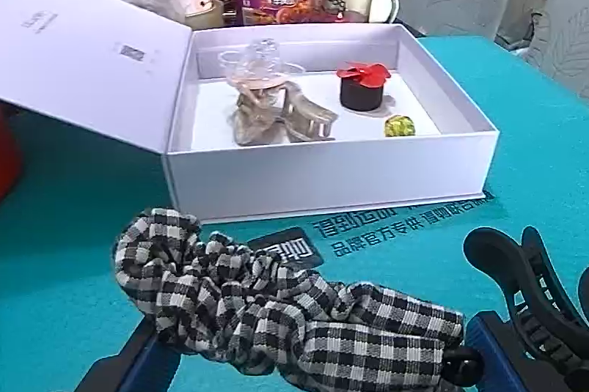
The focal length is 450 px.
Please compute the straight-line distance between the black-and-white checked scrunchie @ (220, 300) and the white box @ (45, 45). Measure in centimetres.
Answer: 27.1 centimetres
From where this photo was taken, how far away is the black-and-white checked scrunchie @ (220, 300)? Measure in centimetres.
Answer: 10.0 centimetres
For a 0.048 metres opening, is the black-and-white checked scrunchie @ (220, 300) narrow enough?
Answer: yes
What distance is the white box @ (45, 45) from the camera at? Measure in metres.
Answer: 0.265 metres
